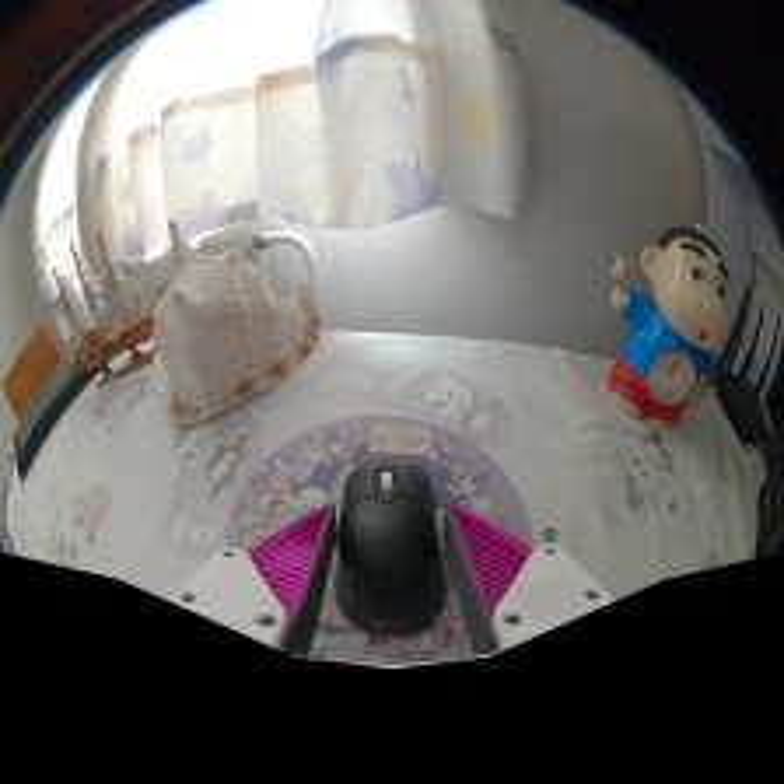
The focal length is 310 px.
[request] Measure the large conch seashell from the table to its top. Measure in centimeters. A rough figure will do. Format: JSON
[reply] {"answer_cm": 14}
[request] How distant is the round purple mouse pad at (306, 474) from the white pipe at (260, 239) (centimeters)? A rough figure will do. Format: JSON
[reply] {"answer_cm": 47}
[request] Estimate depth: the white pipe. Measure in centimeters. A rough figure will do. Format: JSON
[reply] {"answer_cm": 49}
